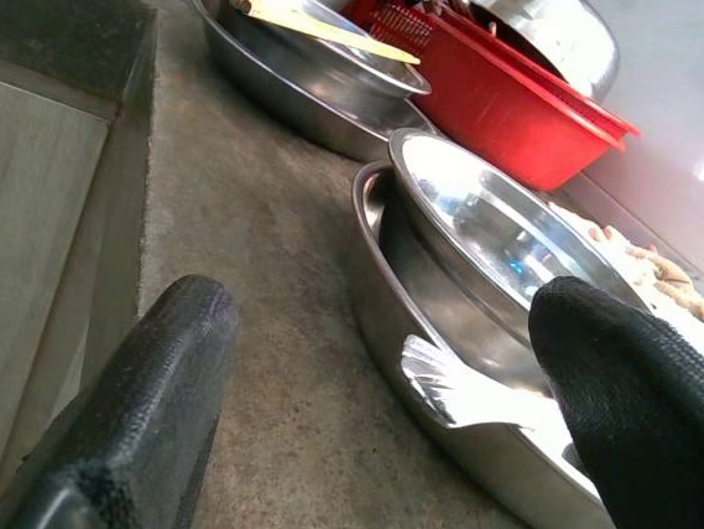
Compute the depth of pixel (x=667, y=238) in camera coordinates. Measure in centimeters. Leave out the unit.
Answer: 59.0
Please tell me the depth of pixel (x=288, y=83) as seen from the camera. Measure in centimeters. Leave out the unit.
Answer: 24.4
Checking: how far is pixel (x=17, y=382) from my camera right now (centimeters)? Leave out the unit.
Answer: 52.1
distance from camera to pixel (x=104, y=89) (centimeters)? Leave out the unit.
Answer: 35.8
